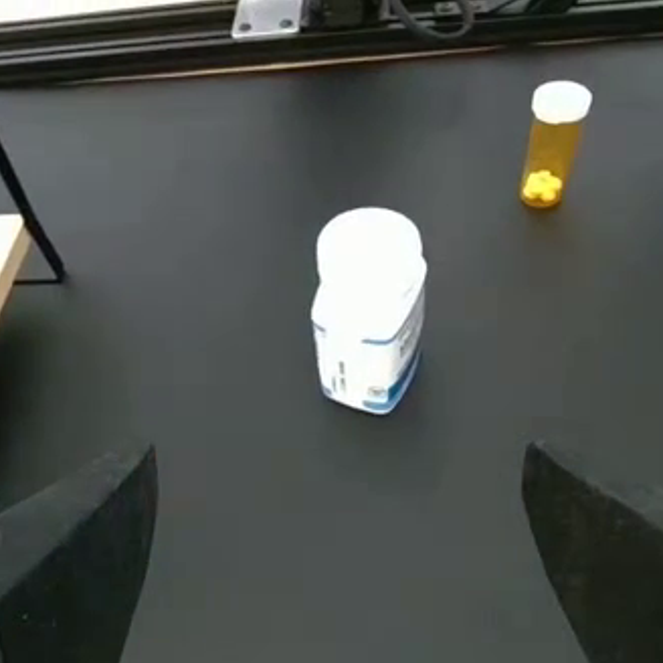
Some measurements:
The span of the white melatonin bottle from edge to edge is 4.5 cm.
The distance from the camera to the white melatonin bottle is 25.3 cm.
Based on the photo, the length of the white melatonin bottle is estimated at 9.0 cm.
